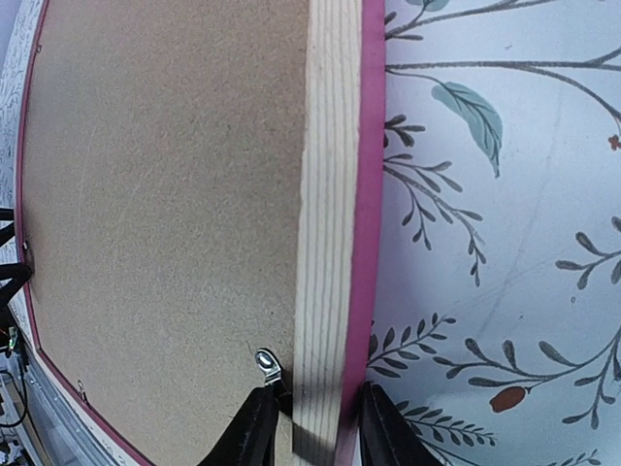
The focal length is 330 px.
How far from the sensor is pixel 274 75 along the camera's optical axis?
92 mm

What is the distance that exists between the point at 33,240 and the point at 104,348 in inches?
5.37

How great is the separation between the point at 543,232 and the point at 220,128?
100 mm

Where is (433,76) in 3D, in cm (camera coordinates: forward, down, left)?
(7.7, -4.1, -3.2)

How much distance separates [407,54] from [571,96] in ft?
0.150

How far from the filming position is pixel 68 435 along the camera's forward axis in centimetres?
29.8

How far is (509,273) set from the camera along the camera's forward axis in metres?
0.073

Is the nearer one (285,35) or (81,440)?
(285,35)

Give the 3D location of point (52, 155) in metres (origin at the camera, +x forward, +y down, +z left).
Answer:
(0.173, -0.051, 0.176)

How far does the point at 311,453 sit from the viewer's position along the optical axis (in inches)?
3.47

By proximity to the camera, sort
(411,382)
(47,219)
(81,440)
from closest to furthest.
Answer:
(411,382)
(47,219)
(81,440)

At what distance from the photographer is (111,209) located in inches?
5.40

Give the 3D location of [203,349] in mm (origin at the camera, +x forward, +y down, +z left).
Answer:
(116, 45, 42)

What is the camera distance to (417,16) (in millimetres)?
76

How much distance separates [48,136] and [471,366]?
273 millimetres

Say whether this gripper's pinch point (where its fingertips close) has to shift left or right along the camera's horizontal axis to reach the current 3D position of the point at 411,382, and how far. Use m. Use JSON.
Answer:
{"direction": "right", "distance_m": 0.028}

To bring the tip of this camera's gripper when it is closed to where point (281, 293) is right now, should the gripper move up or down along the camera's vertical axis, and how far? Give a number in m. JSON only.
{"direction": "up", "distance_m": 0.034}

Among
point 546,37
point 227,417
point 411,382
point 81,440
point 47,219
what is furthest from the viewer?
point 81,440

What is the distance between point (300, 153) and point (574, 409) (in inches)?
4.34

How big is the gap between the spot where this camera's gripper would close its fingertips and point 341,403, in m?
0.014

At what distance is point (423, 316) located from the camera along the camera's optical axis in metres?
0.085

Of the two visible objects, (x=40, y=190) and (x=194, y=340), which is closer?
(x=194, y=340)

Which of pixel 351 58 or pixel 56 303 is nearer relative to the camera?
pixel 351 58

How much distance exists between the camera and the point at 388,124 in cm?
8.5

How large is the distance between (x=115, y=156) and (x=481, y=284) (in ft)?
0.502

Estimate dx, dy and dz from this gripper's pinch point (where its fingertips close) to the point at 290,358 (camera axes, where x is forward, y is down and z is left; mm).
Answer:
(5, -12, 8)

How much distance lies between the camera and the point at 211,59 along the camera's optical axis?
10.2 centimetres
